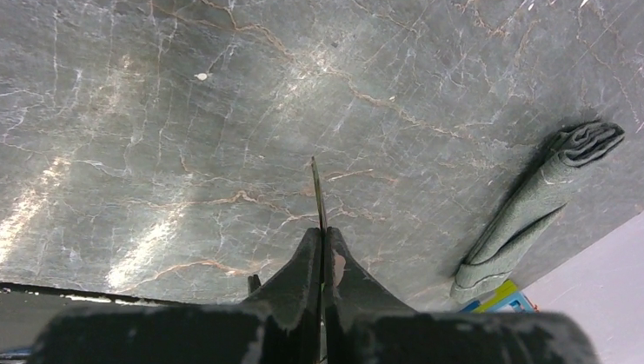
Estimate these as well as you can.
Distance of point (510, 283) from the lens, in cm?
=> 59.7 centimetres
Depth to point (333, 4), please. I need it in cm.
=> 16.2 centimetres
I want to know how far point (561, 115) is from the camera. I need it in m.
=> 0.299 metres
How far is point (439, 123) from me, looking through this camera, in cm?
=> 24.7 centimetres
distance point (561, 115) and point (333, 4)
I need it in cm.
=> 23.3 centimetres
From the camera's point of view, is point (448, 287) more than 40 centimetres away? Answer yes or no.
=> yes
